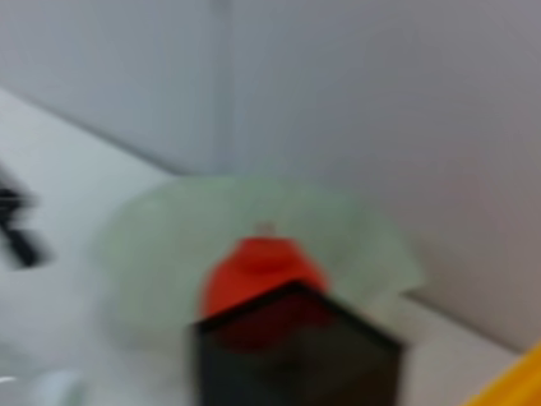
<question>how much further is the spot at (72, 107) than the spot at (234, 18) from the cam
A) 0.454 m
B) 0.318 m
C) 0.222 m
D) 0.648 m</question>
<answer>C</answer>
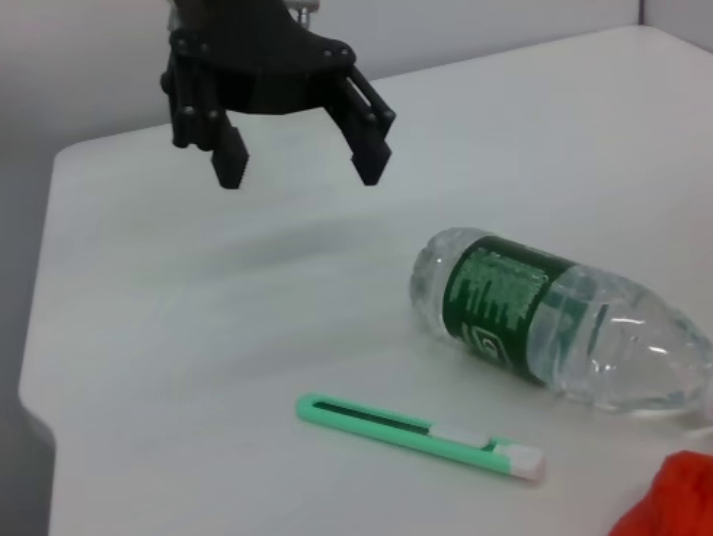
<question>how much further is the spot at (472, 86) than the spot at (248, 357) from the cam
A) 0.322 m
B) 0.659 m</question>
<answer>A</answer>
